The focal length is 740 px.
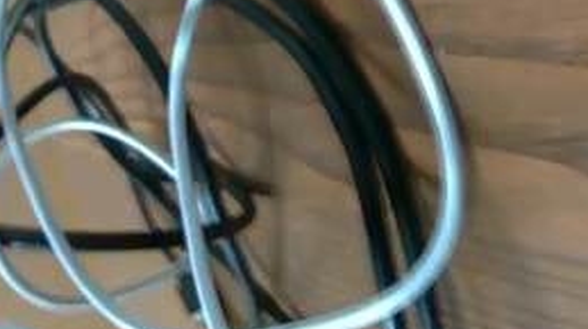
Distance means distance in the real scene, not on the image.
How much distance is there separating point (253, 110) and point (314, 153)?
31mm

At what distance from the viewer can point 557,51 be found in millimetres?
97

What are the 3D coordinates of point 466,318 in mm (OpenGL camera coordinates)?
(31, -28, -141)

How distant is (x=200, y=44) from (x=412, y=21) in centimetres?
10.5

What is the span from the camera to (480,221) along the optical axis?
12.6 cm

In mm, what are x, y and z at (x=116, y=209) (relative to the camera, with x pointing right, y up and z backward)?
(-105, -26, -436)

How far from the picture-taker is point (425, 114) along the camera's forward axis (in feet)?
0.42

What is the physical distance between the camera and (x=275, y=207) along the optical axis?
20.8 cm

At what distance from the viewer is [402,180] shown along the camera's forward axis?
0.461ft

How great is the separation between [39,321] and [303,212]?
0.57m

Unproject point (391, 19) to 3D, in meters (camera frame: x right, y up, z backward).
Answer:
(0.016, 0.024, -0.122)

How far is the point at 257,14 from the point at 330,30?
0.02 m

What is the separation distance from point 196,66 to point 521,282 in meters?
0.13

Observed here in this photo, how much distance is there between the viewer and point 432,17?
0.12 metres

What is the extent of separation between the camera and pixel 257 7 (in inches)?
6.28

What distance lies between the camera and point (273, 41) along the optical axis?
0.560 ft

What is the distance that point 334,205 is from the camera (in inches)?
6.79
